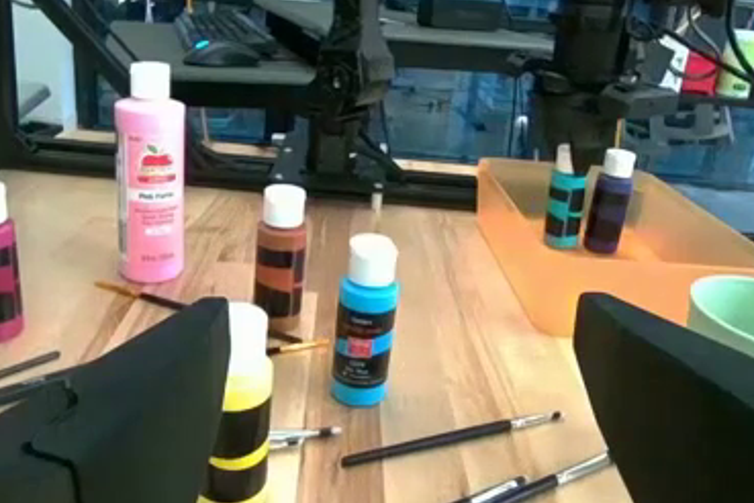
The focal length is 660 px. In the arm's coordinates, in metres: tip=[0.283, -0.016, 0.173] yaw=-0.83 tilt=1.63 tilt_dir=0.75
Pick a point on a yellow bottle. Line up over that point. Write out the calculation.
Yellow bottle: at (231, 499)
Going straight down, the gripper lands: below the image
Gap right in the image: about -0.050 m
Gap up in the image: about 0.144 m
Image right, in the arm's axes = (cos(yaw), sin(yaw)) = (cos(-0.83), sin(-0.83)) = (0.675, -0.738)
Image up, in the arm's axes = (-sin(yaw), cos(yaw)) = (0.738, 0.675)
Move = gap right * image right + gap up * image up = -0.050 * (0.675, -0.738) + 0.144 * (0.738, 0.675) = (0.073, 0.134) m
Target = tip + move = (0.283, -0.016) + (0.073, 0.134) = (0.356, 0.118) m
Length of the move = sqrt(0.073^2 + 0.134^2) = 0.153 m
Lined up before moving (within 0.02 m)? 0.153 >= 0.02, so no
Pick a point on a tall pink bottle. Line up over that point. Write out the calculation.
Tall pink bottle: at (150, 113)
Going straight down, the gripper lands: below the image
Gap right in the image: about -0.151 m
Gap up in the image: about 0.363 m
Image right, in the arm's axes = (cos(yaw), sin(yaw)) = (cos(-0.83), sin(-0.83)) = (0.675, -0.738)
Image up, in the arm's axes = (-sin(yaw), cos(yaw)) = (0.738, 0.675)
Move = gap right * image right + gap up * image up = -0.151 * (0.675, -0.738) + 0.363 * (0.738, 0.675) = (0.166, 0.356) m
Target = tip + move = (0.283, -0.016) + (0.166, 0.356) = (0.449, 0.340) m
Length of the move = sqrt(0.166^2 + 0.356^2) = 0.393 m
Lined up before moving (within 0.02 m)? 0.393 >= 0.02, so no
